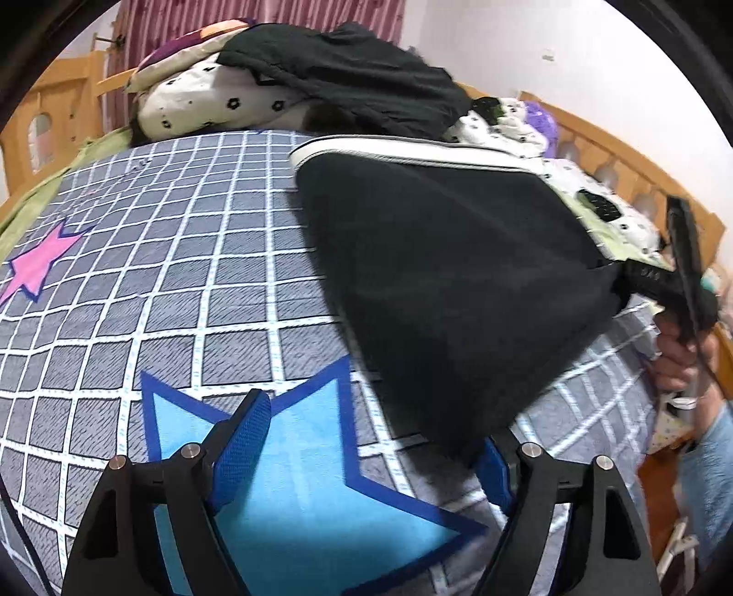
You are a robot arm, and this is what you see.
[request] Determine the distance from pixel (221, 452) to pixel (261, 487).
a: 17 millimeters b: 36 millimeters c: 76 millimeters d: 160 millimeters
[reply] b: 36 millimeters
[request] Can you estimate how far pixel (305, 515) is from pixel (275, 200)?
a: 126 millimeters b: 269 millimeters c: 185 millimeters
[reply] b: 269 millimeters
[request] Compute the norm of the vector from pixel (417, 514) to pixel (262, 157).
a: 1080 millimeters b: 697 millimeters c: 450 millimeters d: 1673 millimeters
[reply] c: 450 millimeters
[request] Please report the distance between the lens and pixel (389, 75).
a: 386 millimeters b: 811 millimeters
[reply] a: 386 millimeters
[request] Which of pixel (417, 514) or pixel (262, 157) is the shorter distance from the camera?
a: pixel (262, 157) b: pixel (417, 514)
[reply] b: pixel (417, 514)
[request] Depth estimate for pixel (305, 515), please.
a: 192 millimeters b: 413 millimeters c: 90 millimeters d: 42 millimeters
[reply] c: 90 millimeters
[request] Which has the lower depth value, pixel (221, 452) or pixel (275, 200)?
a: pixel (275, 200) b: pixel (221, 452)
[reply] b: pixel (221, 452)
